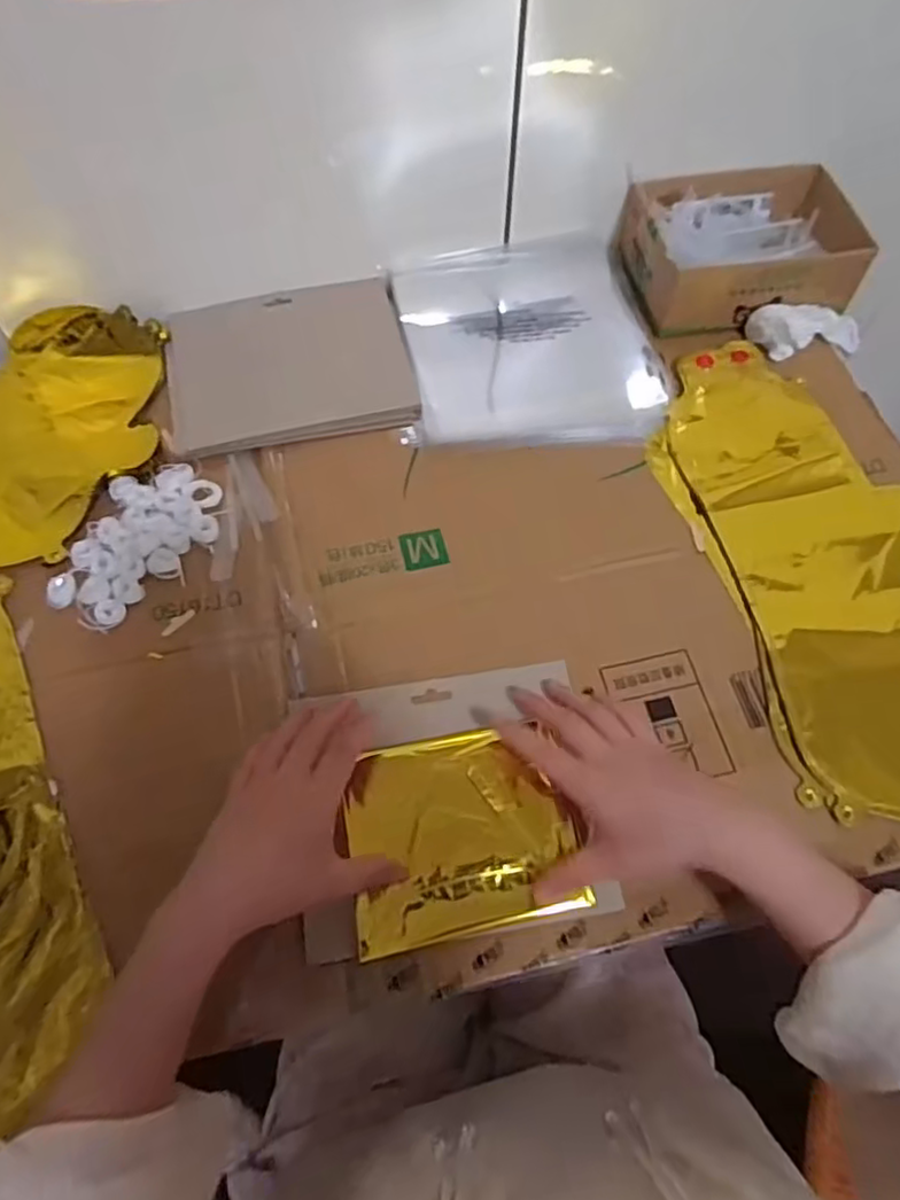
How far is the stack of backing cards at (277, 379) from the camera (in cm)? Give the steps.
Edges: (167, 389), (407, 351)
Actual span ≈ 20.8 cm
Span in pixels = √((407 - 167)² + (389 - 351)²) = 243 px
Focal length ≈ 740 px
Depth = focal length · actual span / span in pixels = 740 · 20.8 / 243 = 63.3 cm
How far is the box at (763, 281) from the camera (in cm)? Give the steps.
Edges: (622, 265), (867, 229)
Actual span ≈ 22.2 cm
Span in pixels = √((867 - 622)² + (265 - 229)²) = 248 px
Depth = focal length · actual span / span in pixels = 740 · 22.2 / 248 = 66.2 cm
